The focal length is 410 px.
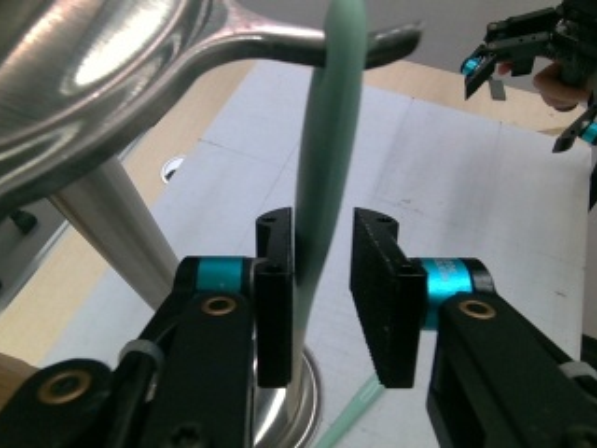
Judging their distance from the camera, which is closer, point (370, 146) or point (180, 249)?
point (180, 249)

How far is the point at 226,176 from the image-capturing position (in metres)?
0.53

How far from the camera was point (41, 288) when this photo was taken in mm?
459

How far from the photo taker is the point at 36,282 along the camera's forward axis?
0.47 metres

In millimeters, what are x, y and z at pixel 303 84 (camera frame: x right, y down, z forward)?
(6, -212, 618)

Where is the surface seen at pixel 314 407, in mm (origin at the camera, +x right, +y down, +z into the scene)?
(15, 174, 384)

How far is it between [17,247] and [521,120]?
4.323 feet

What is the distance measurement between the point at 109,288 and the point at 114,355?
7.7 centimetres

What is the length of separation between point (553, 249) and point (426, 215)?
147 mm

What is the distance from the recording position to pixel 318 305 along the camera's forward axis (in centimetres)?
44.0

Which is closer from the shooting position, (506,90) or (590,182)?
(590,182)

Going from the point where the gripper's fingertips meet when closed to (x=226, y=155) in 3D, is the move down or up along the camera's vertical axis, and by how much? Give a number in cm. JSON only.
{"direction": "up", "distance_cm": 10.0}

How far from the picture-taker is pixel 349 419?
379 mm

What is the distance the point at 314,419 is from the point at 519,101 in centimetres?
54.1

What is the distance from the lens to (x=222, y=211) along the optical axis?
0.50 m

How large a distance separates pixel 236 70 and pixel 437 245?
0.42 m

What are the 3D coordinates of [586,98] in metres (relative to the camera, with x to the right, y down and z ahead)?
(0.274, -0.120, 0.393)

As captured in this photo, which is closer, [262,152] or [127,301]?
[127,301]

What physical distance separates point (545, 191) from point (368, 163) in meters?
0.22

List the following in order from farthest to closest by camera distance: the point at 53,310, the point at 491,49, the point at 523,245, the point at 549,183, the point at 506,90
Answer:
the point at 506,90 → the point at 549,183 → the point at 523,245 → the point at 53,310 → the point at 491,49

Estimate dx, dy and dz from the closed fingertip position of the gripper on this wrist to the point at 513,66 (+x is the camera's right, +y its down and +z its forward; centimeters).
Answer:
(20.2, -16.0, 28.3)

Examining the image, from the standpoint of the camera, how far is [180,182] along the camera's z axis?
1.719ft

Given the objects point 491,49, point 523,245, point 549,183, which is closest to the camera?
point 491,49

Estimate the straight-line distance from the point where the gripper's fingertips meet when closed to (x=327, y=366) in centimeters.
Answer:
32.4

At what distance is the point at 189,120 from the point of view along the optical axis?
0.60 m

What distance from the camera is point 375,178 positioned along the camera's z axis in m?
0.53

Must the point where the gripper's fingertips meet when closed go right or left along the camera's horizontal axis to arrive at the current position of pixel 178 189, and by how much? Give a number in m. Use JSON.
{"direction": "left", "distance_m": 0.161}
